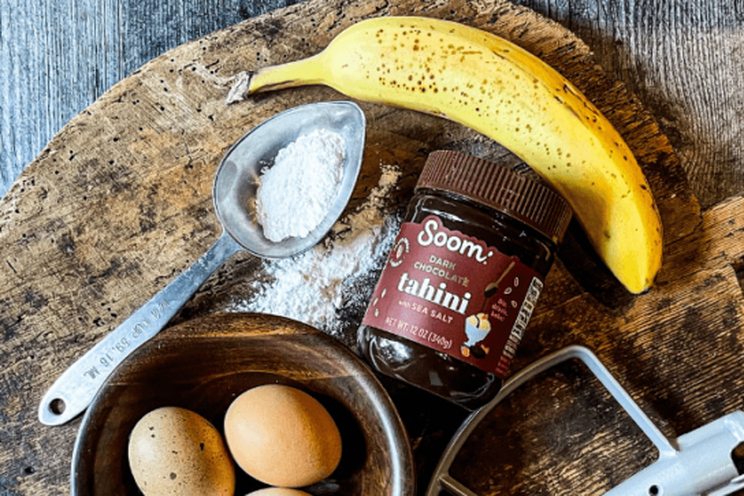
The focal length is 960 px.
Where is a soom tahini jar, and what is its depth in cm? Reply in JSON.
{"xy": [461, 278], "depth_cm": 42.1}
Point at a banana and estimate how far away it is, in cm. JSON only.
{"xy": [498, 115], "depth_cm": 45.1}
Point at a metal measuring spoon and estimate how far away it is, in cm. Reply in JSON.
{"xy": [229, 243], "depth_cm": 46.6}
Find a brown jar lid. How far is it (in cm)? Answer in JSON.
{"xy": [498, 190], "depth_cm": 42.4}
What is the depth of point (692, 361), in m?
0.475
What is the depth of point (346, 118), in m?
0.470
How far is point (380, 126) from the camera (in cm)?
48.2
